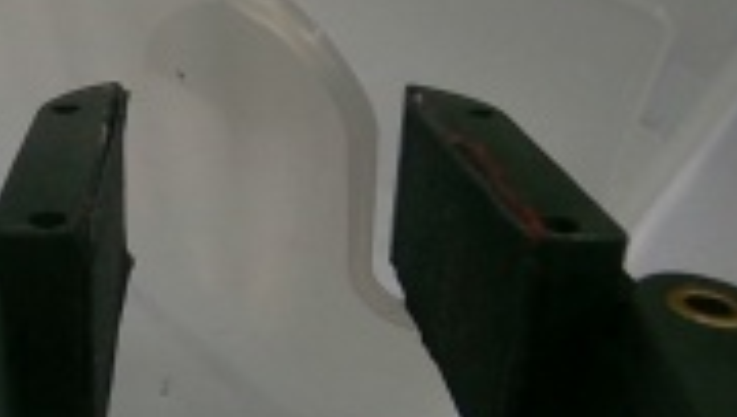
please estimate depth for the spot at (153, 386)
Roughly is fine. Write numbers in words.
One hundred fifty-one millimetres.
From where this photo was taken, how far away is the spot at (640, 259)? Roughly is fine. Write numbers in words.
One hundred eighty-seven millimetres.
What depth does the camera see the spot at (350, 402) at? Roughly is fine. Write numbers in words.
One hundred forty millimetres.
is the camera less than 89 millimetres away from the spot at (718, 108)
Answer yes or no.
No.
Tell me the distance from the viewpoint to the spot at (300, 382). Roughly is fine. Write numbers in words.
One hundred forty-two millimetres.
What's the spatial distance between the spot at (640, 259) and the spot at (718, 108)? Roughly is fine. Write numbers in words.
Forty-nine millimetres.
